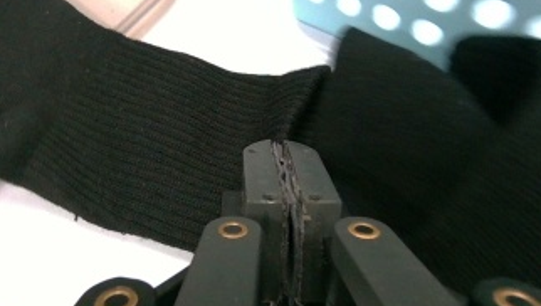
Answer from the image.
1. Distance of the ribbed sock at (99,115) from the lens? Reply in plain English.
The camera sees the ribbed sock at (99,115) at a depth of 5.5 inches.
2. which is deeper the surface at (501,12) or the surface at (274,246)
Reply in plain English.
Ranking the surface at (501,12) and the surface at (274,246) by depth, the farther comes out as the surface at (501,12).
3. From the surface at (256,115), how far is the ribbed sock at (99,115)? Reply in plain English.
The estimated distance from the ribbed sock at (99,115) to the surface at (256,115) is 2.5 inches.
4. Depth to the surface at (153,222), please. Reply in plain English.
The z-distance from the camera to the surface at (153,222) is 4.8 inches.
5. is the surface at (256,115) closer than 2 inches to the camera
Write 1 for yes and 0 for no.
0
6. How far into the scene is the surface at (46,180), counting from the camera? Reply in plain English.
The z-distance from the camera to the surface at (46,180) is 5.2 inches.
